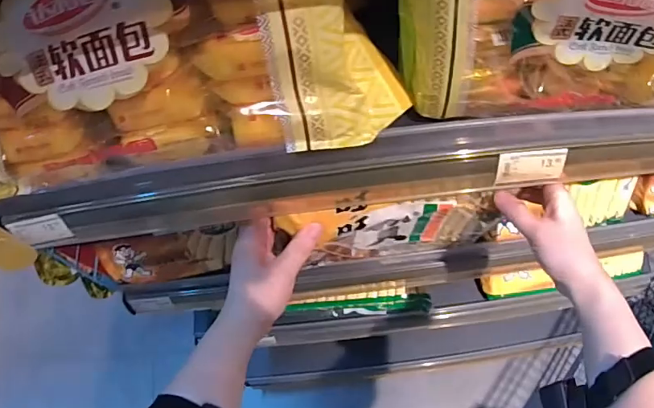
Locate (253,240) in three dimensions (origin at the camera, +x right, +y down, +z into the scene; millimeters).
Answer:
(-67, 34, 446)

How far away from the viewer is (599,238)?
0.647 metres

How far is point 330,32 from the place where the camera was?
0.974 ft

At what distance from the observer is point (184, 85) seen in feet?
1.129

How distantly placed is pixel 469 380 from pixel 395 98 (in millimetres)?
1282

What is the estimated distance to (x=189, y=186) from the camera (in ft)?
1.277

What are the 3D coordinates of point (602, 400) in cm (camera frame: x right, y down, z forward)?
(23.2, 14.6, 33.3)

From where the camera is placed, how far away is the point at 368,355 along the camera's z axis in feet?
4.504

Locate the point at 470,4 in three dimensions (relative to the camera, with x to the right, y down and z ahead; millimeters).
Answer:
(91, -119, 273)

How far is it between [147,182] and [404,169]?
214 millimetres

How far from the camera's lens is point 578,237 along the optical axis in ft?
1.304

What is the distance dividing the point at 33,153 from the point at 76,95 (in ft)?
0.285

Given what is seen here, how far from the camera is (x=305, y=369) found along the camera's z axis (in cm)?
140.9

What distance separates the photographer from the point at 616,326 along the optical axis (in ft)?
1.139

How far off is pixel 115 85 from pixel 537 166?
1.105ft

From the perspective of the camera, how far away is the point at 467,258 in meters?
0.629

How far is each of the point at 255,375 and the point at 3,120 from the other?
122.7cm
